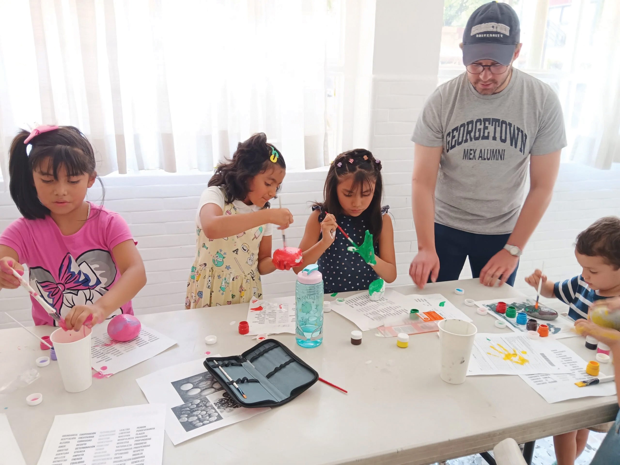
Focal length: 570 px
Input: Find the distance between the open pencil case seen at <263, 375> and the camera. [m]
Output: 1.23 m
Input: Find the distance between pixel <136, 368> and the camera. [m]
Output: 1.25 m
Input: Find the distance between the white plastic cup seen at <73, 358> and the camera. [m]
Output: 1.15 m
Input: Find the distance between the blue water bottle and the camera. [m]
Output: 1.32 m
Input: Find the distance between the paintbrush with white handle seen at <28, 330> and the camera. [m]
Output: 1.35 m
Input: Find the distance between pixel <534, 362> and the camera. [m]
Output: 1.30 m
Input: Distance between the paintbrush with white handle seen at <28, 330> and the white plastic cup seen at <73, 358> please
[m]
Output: 0.27 m
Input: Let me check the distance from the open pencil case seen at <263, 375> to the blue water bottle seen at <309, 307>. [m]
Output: 0.19 m
